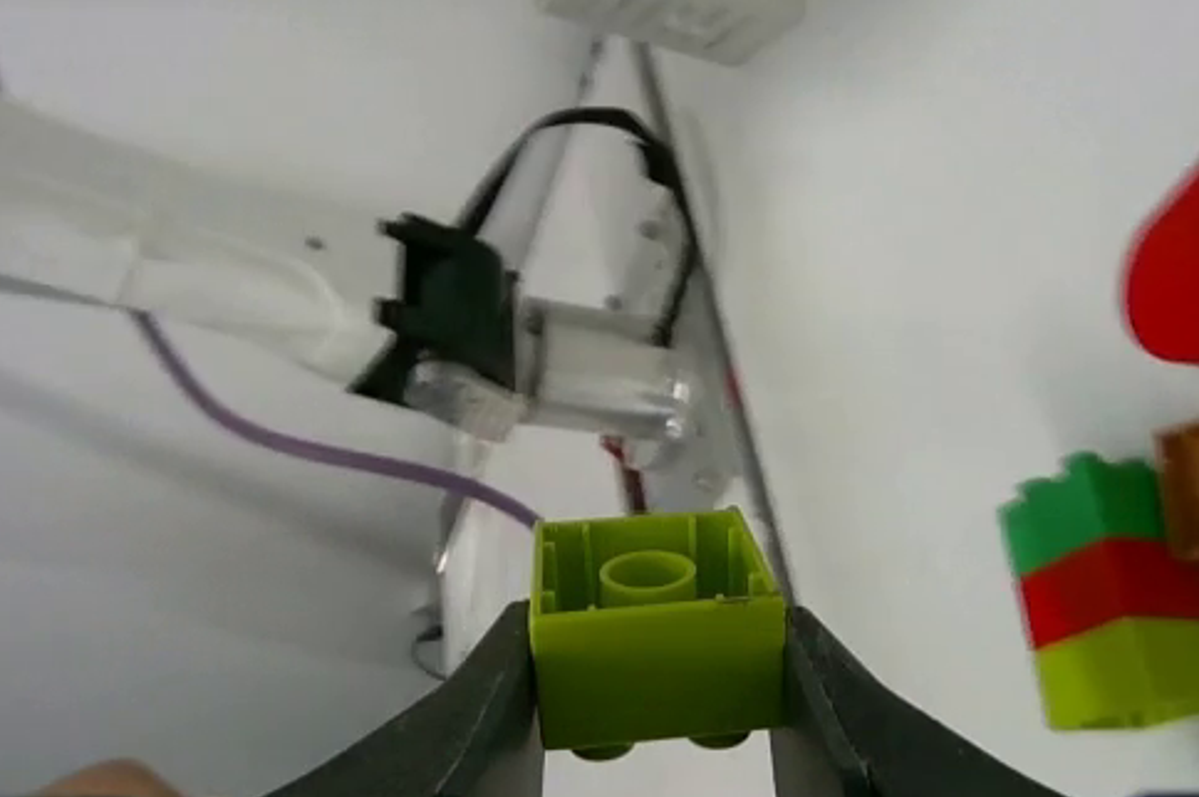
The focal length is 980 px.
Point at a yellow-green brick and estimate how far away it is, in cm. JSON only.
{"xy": [1135, 672], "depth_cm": 21.1}
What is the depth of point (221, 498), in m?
1.115
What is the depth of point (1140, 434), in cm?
25.0
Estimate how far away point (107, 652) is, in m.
1.235
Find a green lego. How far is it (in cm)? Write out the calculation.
Pixel: (655, 607)
Edges: (531, 642), (783, 623)
Size in the image = sqrt((783 - 531)^2 + (642 - 623)^2) = 253 px
Real size ≈ 3.3 cm
Distance from the camera = focal length * real size / size in the image = 980 * 3.3 / 253 = 12.8 cm
